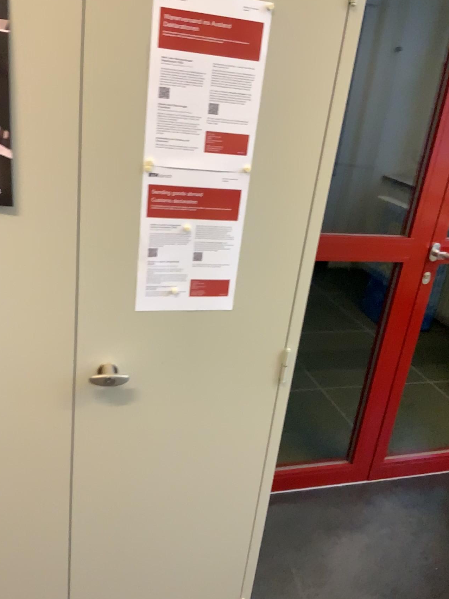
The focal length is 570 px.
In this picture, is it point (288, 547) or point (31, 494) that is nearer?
point (31, 494)

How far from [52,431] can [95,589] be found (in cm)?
51

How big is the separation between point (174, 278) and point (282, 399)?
42 centimetres

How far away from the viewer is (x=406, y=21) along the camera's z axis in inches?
177

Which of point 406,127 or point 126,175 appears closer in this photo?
point 126,175

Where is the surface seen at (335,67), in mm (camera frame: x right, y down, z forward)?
(209, -439, 1060)

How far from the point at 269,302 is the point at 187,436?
0.38m

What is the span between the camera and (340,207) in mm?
4627

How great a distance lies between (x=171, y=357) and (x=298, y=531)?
4.04 feet

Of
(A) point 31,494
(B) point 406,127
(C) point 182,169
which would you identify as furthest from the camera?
(B) point 406,127

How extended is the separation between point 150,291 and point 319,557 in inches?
54.0

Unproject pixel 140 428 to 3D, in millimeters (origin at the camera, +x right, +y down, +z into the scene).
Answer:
(-191, 292, 1284)

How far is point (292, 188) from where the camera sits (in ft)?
3.77

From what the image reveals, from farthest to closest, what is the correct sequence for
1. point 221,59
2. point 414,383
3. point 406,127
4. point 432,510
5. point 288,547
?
point 406,127
point 414,383
point 432,510
point 288,547
point 221,59

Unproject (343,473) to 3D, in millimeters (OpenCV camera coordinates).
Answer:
(496, 727, 2367)

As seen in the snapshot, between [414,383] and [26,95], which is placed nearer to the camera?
[26,95]

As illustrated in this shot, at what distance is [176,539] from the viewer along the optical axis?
1.45 meters

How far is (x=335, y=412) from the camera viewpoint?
2.93 m

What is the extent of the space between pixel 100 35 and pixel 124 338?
58cm

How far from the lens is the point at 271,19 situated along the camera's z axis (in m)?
1.00

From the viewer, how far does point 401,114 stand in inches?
182

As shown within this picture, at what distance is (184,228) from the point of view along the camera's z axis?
112cm

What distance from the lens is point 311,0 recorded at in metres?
1.01
